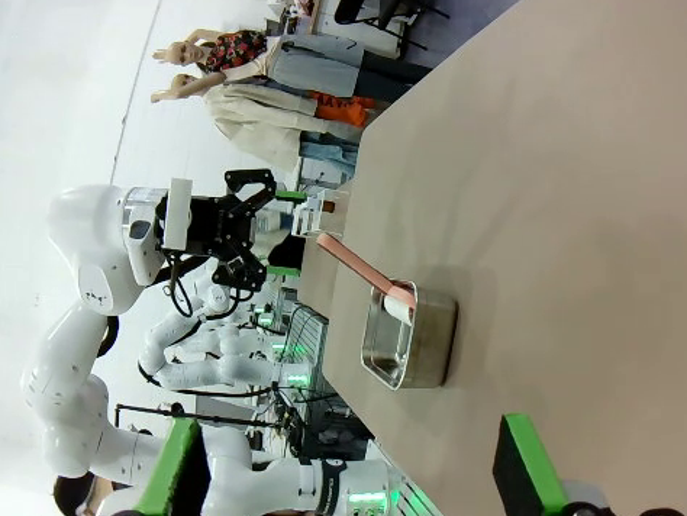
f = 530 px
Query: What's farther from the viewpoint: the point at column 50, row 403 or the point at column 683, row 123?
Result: The point at column 50, row 403
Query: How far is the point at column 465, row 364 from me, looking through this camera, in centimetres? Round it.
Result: About 55cm
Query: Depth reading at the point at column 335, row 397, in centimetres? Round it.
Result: About 218cm
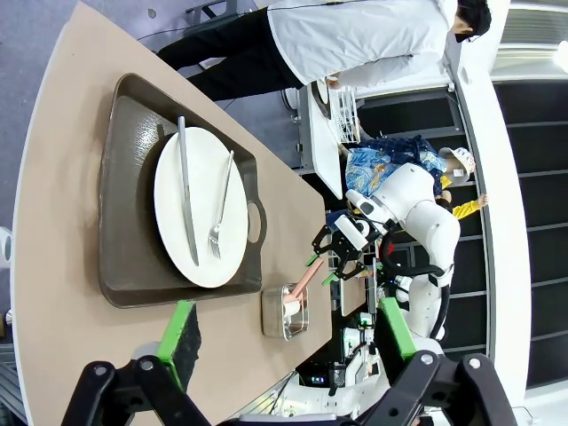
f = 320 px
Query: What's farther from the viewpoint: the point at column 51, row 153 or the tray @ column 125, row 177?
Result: The tray @ column 125, row 177
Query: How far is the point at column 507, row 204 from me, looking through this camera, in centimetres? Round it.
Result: About 368cm
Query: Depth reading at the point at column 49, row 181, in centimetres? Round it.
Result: About 26cm
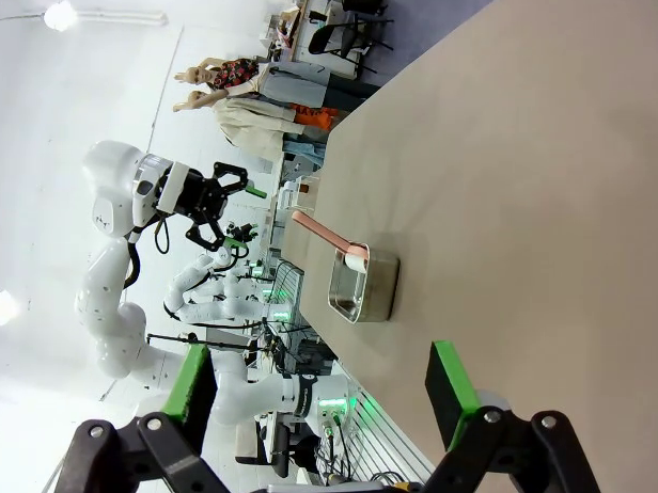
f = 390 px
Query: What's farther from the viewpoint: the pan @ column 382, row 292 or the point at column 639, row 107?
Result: The pan @ column 382, row 292
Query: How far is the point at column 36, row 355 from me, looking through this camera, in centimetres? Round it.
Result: About 366cm
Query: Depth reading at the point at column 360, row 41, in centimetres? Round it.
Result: About 331cm
